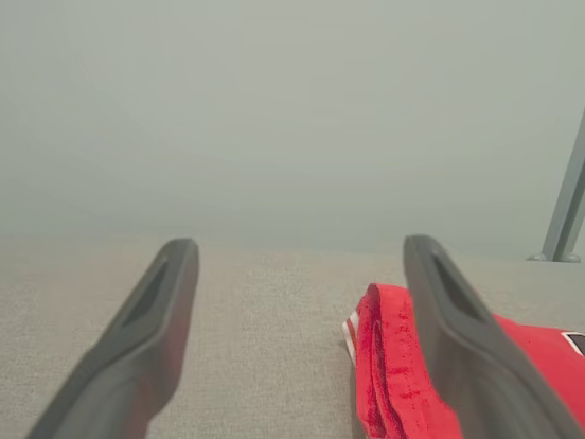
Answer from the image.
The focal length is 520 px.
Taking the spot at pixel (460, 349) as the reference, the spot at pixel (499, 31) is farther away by 67.8 centimeters.
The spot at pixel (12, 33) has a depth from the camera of 70.0 centimeters.
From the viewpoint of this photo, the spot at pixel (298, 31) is 73.0 centimeters away.
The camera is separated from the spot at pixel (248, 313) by 40.4 centimeters.
